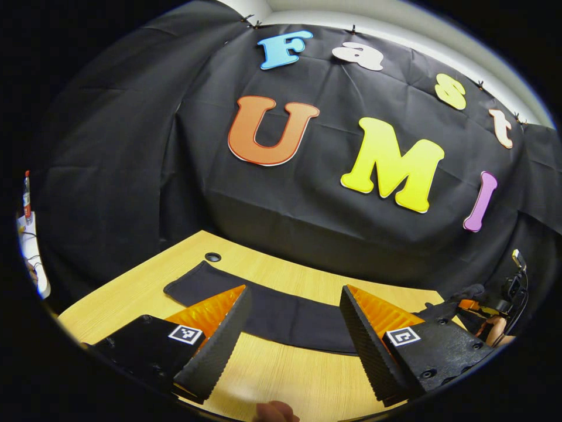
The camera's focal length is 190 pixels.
Query: Please tell me the depth of the dark jeans located at (x=279, y=313) as seen from the camera. Use centimetres.
Result: 37.6 centimetres
Query: how far is the spot at (x=187, y=109) from the dark jeans located at (x=279, y=313) in real life
Use centimetres.
Result: 86.4 centimetres
Query: Please tell me the depth of the spot at (x=297, y=326) as seen from the camera. Use centimetres.
Result: 34.4 centimetres
Query: Do you think the spot at (x=171, y=112) or the spot at (x=153, y=243) is closer to the camera?
Result: the spot at (x=171, y=112)
Query: how far away is the spot at (x=187, y=109) from the camera in this shot
Use centimetres.
Result: 59.3 centimetres
Query: How far does the camera sit from the spot at (x=240, y=270) in centimetres?
Result: 52.4 centimetres
Query: How much distance separates the camera from the spot at (x=355, y=266) in centimetres?
Result: 61.7 centimetres
Query: I'm checking: the spot at (x=320, y=144) further than 100 centimetres from the camera? Yes or no?
Result: no
